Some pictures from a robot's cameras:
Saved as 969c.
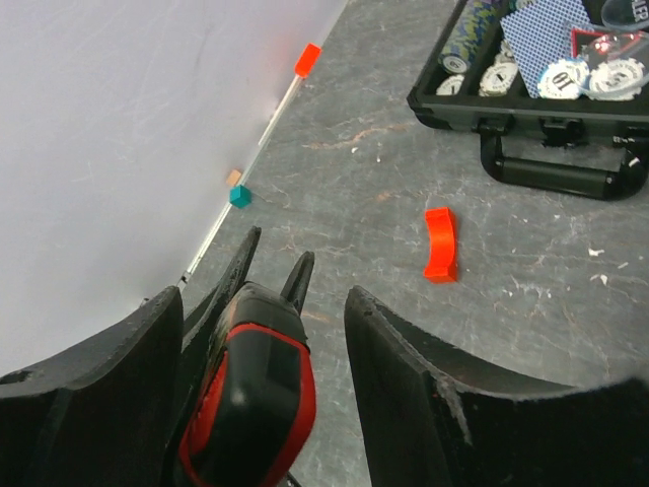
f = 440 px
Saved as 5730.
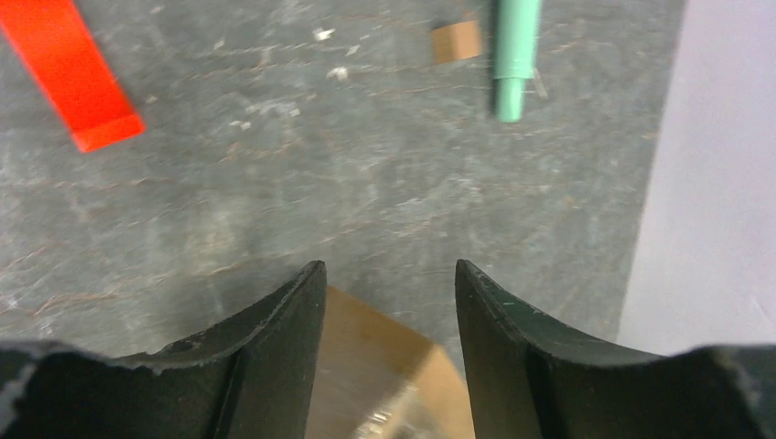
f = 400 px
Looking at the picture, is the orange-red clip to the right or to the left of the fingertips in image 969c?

right

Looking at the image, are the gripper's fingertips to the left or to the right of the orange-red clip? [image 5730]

right

